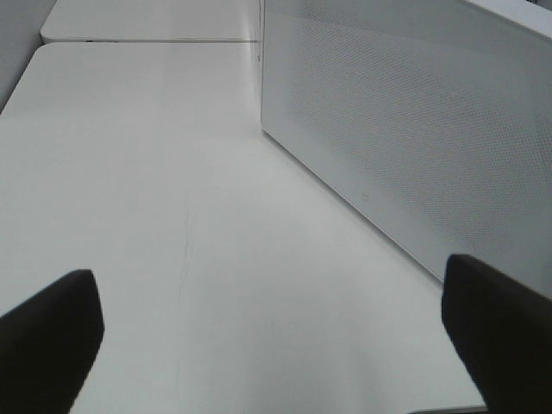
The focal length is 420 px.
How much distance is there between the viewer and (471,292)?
4.20 inches

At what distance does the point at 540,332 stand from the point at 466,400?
12.48 inches

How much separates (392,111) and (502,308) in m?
0.287

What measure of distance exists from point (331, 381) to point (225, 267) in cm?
14.3

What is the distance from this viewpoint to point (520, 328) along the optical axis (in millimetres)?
89

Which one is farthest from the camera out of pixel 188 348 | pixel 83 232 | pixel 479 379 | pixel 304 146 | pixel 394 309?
pixel 304 146

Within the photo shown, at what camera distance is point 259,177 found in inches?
20.05

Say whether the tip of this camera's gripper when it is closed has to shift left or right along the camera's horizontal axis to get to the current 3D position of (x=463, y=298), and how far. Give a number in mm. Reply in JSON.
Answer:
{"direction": "right", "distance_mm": 49}

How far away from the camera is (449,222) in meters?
0.365

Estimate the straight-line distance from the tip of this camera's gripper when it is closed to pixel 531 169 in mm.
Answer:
242

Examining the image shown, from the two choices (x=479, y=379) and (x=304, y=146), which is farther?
(x=304, y=146)

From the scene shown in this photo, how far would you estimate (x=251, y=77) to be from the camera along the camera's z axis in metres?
0.651

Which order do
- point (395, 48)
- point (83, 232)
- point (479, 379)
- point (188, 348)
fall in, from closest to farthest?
point (479, 379), point (395, 48), point (188, 348), point (83, 232)

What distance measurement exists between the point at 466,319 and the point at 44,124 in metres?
0.584

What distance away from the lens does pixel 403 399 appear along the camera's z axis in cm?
34.5

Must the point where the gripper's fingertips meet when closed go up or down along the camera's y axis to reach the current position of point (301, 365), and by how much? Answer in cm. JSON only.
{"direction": "down", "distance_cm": 11.8}

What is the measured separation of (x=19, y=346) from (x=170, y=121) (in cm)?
51.3

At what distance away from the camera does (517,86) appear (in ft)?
0.885

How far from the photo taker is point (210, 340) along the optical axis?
0.373 metres

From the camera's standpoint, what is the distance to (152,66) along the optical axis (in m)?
0.663

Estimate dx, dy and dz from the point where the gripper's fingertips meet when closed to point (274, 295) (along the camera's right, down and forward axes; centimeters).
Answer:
(0.0, 7.0, 28.3)

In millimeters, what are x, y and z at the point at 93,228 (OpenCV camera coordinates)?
(-190, 43, 451)

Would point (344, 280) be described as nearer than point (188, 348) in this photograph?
No

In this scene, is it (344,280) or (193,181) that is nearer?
(344,280)

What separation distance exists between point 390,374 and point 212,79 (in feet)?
1.538

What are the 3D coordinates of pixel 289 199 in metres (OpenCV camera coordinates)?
(0.017, 0.013, 0.486)

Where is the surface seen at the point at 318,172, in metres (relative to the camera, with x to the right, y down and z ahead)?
(0.052, -0.018, 0.499)
